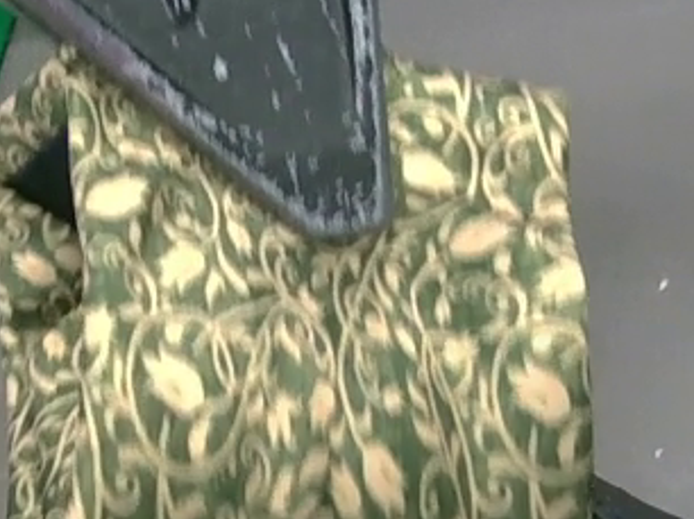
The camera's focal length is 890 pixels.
lens-to-spot at pixel <114, 277> distance ... 9cm
lens-to-spot at pixel <207, 100> distance ... 10cm
d(the spot at pixel <144, 207>, the spot at pixel <504, 96>) ... 4cm
the spot at pixel <450, 180> / the spot at pixel <114, 277> distance ... 4cm
the spot at pixel <144, 207> depth value ... 10cm
the spot at pixel <332, 372> to the spot at pixel <207, 100> dist ... 3cm
